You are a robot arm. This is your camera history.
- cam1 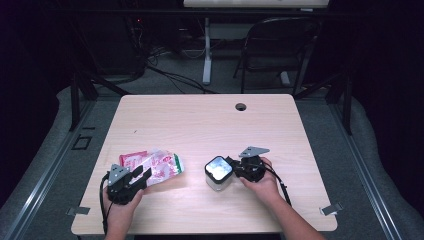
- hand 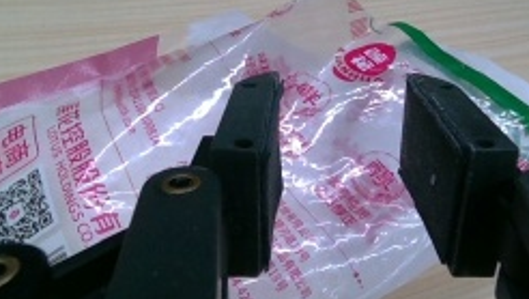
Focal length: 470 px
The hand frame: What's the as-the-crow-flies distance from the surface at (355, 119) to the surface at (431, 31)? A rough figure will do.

Around 5 inches

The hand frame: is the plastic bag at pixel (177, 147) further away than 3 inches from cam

Yes

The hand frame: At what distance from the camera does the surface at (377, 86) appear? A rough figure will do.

Around 7 inches

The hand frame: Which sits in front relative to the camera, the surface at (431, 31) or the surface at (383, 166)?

The surface at (383, 166)

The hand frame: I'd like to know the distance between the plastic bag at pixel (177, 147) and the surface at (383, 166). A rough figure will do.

Around 3 inches

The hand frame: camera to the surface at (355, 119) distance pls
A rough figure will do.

Around 7 inches

